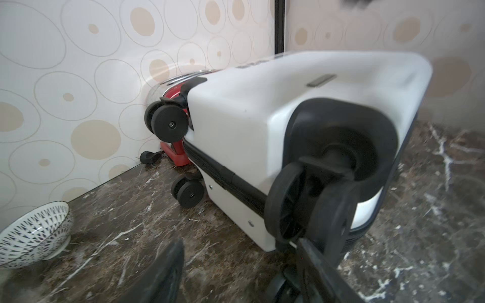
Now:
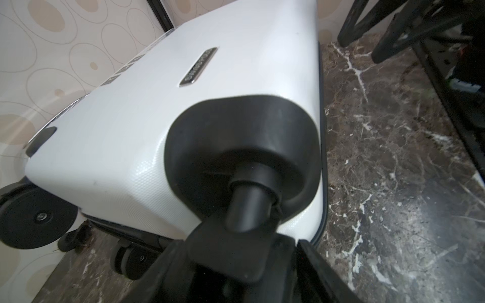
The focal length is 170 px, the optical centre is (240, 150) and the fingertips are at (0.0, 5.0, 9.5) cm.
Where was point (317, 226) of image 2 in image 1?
[362, 221]
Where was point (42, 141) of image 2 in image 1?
[197, 82]
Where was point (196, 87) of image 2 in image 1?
[320, 90]
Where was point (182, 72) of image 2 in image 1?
[307, 79]
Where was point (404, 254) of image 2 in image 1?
out of view
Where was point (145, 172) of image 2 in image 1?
[279, 118]
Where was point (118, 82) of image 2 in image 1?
[250, 70]
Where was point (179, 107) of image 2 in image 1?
[306, 95]
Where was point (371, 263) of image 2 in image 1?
out of view
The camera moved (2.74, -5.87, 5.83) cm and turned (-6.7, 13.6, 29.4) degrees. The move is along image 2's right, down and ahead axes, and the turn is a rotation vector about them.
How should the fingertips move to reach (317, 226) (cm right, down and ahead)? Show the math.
Same point in image 1: (362, 221)
Lens distortion: small
With the camera's turn undone = (362, 221) rotated by (6.7, -13.6, -29.4) degrees = (319, 143)
Parallax in y = 143 − 226 = -83 px
Pixels from centre = 143 − 150 = -7 px
Depth = (focal length × move down − pixels from centre × move ahead) / parallax = (170 × (-5.87) − (-7) × 5.83) / (-83) = (-997.9 − (-40.81)) / (-83) = -957.09 / (-83) = 11.5 cm
Right of the camera ≈ 5.2 cm
Down from the camera ≈ 4.8 cm
From the fingertips = (right, down, depth) − fingertips = (5.2, 4.8, 11.5) − (0.0, 5.0, 9.5) = (5.2, -0.2, 2.0) cm
Would the fingertips close on that exact spot? no
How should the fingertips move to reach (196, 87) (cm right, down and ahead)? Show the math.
Same point in image 1: (320, 90)
Lens distortion: small
With the camera's turn undone = (320, 90) rotated by (6.7, -13.6, -29.4) degrees = (236, 49)
Parallax in x = 236 − 196 = 40 px
Pixels from centre = 236 − 240 = -4 px
Depth = (focal length × move right − pixels from centre × move ahead) / parallax = (170 × 2.74 − (-4) × 5.83) / 40 = (465.8 − (-23.32)) / 40 = 489.12 / 40 = 12.2 cm
Right of the camera ≈ -3.1 cm
Down from the camera ≈ -4.3 cm
From the fingertips = (right, down, depth) − fingertips = (-3.1, -4.3, 12.2) − (0.0, 5.0, 9.5) = (-3.1, -9.3, 2.7) cm
Would the fingertips close on that exact spot? no
